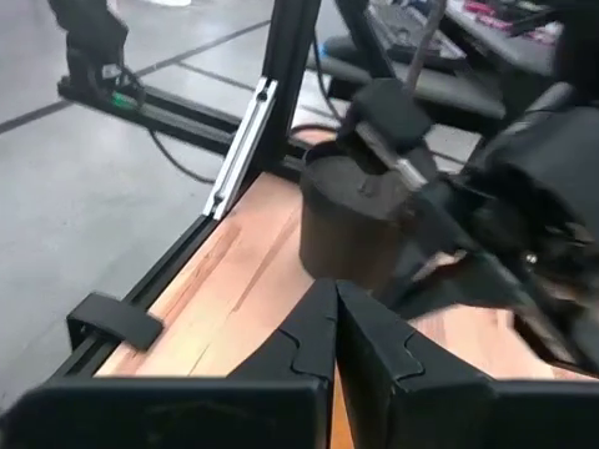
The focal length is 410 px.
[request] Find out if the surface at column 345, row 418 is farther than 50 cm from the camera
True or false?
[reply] False
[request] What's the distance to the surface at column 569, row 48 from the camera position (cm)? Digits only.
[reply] 19.9
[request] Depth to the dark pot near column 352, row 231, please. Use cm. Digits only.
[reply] 30.2
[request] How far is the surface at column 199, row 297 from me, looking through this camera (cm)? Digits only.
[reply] 31.8
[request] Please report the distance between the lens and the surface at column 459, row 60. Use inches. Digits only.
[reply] 29.8
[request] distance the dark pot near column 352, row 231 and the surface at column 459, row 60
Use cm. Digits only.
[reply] 61.1
